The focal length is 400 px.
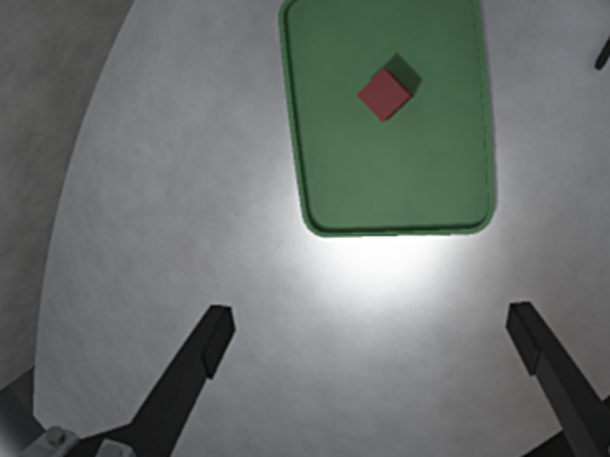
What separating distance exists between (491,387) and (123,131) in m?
0.590

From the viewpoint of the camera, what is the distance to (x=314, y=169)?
427 mm

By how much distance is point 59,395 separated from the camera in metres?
0.910

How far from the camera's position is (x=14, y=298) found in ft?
2.977

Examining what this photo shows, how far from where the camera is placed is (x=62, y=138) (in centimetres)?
72.3

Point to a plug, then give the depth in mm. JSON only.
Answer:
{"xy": [607, 51], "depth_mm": 271}

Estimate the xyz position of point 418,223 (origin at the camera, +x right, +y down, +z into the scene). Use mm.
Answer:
(116, -5, 404)

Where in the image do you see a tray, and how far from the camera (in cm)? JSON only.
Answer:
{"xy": [423, 141], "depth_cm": 37.5}

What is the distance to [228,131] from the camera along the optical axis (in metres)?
0.455

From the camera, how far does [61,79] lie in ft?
2.001

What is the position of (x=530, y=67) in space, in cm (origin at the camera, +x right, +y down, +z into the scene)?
(20.9, -15.0, 31.5)

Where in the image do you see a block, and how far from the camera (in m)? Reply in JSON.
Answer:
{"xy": [384, 94], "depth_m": 0.341}

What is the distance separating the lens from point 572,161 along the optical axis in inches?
12.87

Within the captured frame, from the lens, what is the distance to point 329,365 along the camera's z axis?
1.677 feet
